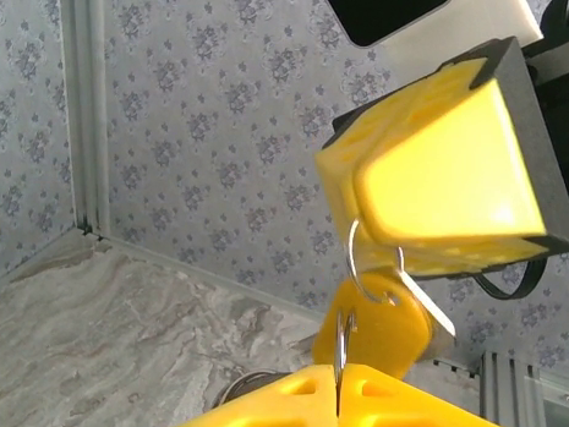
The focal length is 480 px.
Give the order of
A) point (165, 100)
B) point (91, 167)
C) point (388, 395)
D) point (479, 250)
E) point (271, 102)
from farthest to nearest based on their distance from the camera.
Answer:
1. point (91, 167)
2. point (165, 100)
3. point (271, 102)
4. point (479, 250)
5. point (388, 395)

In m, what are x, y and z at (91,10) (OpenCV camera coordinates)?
(-0.273, -0.289, 0.706)

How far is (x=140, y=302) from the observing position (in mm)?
742

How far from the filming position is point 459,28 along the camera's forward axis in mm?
163

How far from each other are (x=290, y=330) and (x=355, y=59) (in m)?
0.41

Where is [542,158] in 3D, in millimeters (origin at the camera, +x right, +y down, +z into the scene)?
(61, -13, 109)

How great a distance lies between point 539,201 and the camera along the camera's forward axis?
0.10 m

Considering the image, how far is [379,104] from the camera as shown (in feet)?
0.45

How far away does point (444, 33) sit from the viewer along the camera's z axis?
0.17m

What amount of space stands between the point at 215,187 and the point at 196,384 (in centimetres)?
31.2

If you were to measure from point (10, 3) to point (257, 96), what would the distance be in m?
0.32

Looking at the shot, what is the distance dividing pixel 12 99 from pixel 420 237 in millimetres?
720

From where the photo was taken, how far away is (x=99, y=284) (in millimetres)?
761

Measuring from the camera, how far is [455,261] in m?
0.12

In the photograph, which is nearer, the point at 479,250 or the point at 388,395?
the point at 388,395

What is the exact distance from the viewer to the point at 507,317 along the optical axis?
0.73m

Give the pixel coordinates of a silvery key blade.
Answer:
(430, 306)

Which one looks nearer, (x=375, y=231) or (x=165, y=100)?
(x=375, y=231)

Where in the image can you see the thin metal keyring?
(340, 348)
